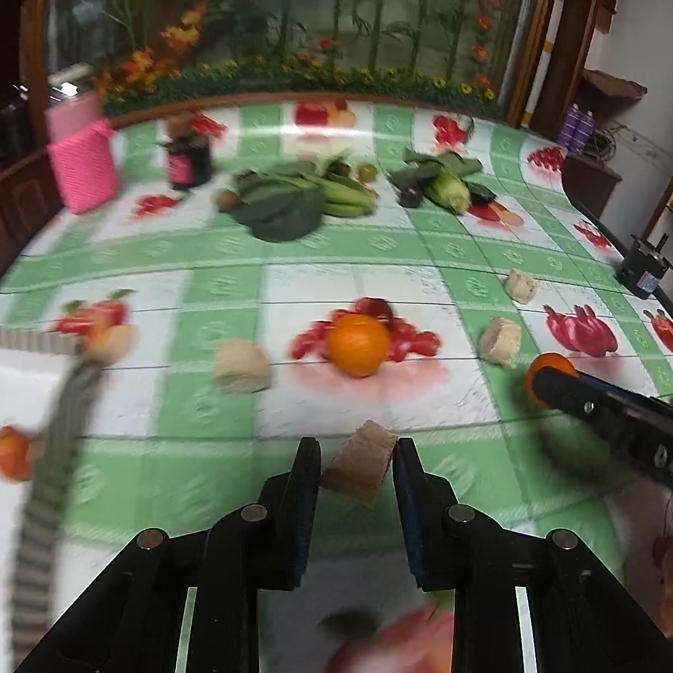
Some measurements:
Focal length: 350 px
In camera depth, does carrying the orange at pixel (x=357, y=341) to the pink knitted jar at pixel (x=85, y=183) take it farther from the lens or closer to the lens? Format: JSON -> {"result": "farther"}
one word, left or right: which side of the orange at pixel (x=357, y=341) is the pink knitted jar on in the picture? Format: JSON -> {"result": "left"}
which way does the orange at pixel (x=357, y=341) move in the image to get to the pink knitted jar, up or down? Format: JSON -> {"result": "up"}
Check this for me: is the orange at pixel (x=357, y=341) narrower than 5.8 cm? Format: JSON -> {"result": true}
